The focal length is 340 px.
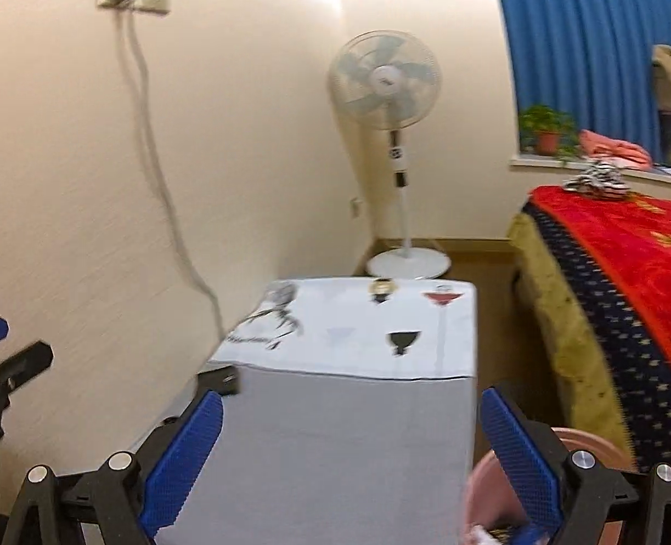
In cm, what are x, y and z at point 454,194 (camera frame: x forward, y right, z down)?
(159.6, 59.0, -39.9)

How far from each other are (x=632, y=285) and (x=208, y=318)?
75.7 cm

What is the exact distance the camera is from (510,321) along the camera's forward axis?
1.149m

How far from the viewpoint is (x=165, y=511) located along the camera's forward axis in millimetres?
60

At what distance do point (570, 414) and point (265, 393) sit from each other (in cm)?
55.9

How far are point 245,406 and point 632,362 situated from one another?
1.866 feet

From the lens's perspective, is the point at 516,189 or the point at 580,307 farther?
the point at 516,189

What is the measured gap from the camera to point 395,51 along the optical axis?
110.2 cm

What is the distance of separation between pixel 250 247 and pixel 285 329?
22.1 cm

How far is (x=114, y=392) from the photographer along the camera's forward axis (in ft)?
1.307

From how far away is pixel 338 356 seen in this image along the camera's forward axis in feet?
1.832

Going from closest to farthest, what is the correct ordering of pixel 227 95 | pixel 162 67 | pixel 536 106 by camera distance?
pixel 162 67, pixel 227 95, pixel 536 106

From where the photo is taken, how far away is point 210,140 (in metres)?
0.613

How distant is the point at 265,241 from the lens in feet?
2.715

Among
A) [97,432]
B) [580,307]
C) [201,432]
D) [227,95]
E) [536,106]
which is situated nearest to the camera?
[201,432]

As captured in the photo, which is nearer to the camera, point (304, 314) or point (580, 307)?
point (580, 307)

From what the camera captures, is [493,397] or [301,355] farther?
[301,355]

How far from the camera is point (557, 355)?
56.4 cm

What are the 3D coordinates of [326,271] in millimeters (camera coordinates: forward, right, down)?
(1204, -33, -3)

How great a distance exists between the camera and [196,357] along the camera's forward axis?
0.581 m

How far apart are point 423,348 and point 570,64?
7.564 feet

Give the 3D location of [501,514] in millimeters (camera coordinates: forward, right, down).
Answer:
(381, 259, 375)

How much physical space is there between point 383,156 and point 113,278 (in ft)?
4.765
